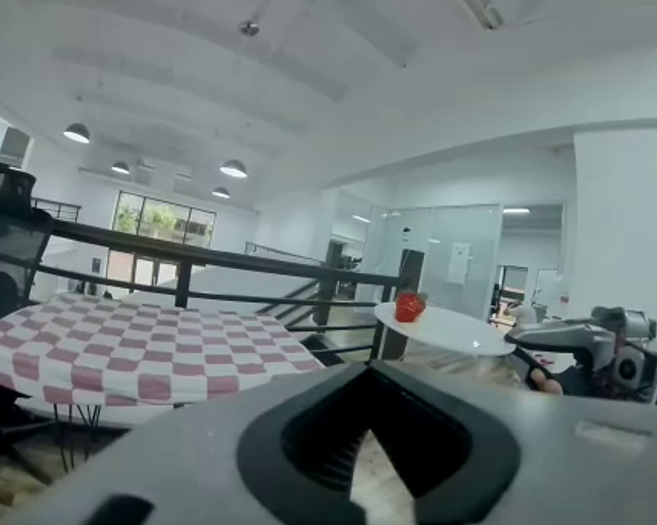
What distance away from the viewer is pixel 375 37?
198.9cm

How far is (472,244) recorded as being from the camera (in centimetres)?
339.0

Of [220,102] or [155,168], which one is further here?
[155,168]

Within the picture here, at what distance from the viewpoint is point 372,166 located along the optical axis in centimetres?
257.5

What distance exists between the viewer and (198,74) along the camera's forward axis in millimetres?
3150

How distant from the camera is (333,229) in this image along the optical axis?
15.819 ft

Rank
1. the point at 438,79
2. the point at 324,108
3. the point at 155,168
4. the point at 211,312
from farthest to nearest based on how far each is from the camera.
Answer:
the point at 155,168 → the point at 324,108 → the point at 438,79 → the point at 211,312

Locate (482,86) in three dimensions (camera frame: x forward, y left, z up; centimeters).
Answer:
(145.9, -131.1, 156.2)

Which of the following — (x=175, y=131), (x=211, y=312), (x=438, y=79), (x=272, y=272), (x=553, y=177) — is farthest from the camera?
(x=175, y=131)

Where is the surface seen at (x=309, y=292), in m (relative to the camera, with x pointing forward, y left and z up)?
(3.279, 0.272, -0.422)

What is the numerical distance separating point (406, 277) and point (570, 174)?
2955mm

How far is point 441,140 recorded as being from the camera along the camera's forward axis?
178.9 centimetres

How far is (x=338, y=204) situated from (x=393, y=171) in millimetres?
2308

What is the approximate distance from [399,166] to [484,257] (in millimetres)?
2122

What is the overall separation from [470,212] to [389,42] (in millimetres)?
2884

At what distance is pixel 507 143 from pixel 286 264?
75.09 inches

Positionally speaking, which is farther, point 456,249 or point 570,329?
point 456,249

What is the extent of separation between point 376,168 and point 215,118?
4097mm

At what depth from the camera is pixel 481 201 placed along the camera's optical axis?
10.740ft

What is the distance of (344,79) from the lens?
10.060ft

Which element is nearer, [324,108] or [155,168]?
[324,108]

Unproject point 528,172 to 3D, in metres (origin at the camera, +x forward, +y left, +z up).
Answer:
(2.615, -3.003, 1.371)

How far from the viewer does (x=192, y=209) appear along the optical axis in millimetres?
6166
